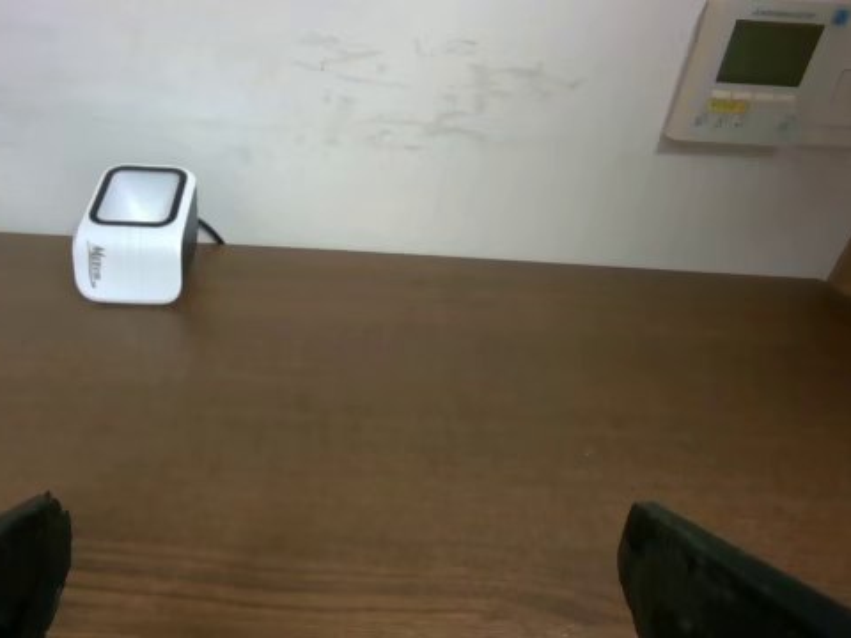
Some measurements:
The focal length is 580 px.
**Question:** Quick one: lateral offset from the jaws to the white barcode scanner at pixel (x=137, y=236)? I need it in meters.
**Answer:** left by 0.173 meters

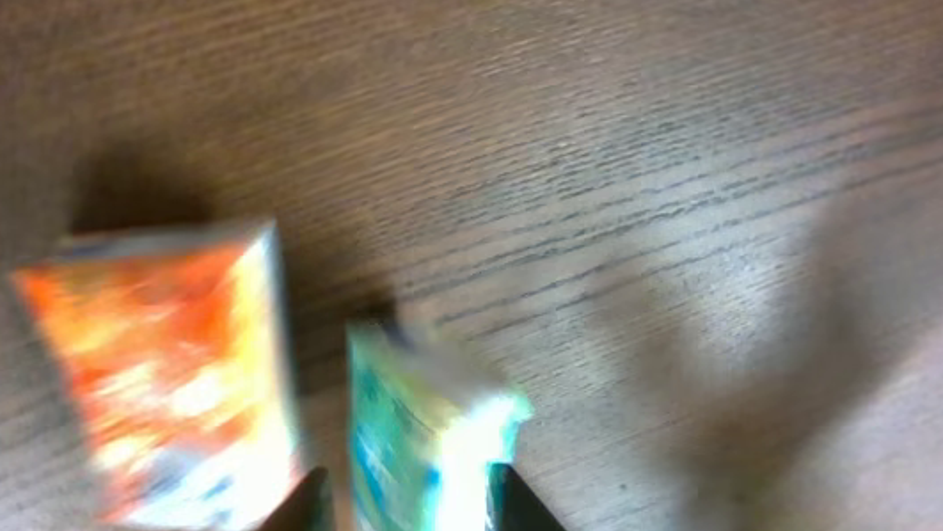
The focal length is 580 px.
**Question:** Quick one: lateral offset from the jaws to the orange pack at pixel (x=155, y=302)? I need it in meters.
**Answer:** left by 0.056 meters

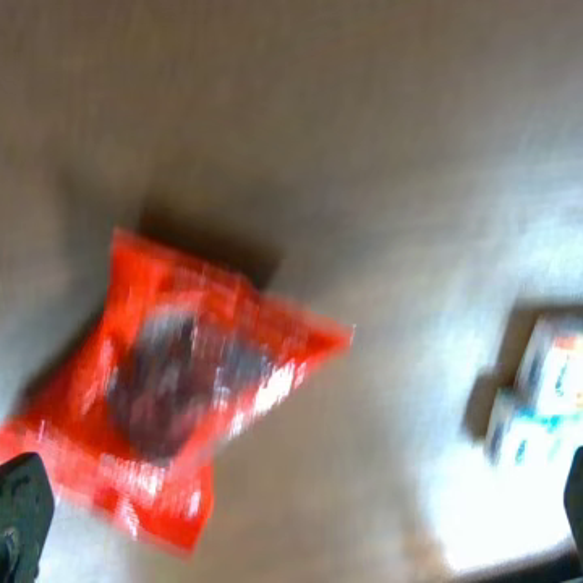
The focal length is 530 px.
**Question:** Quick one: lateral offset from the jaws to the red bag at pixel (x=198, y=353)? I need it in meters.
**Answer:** left by 0.049 meters

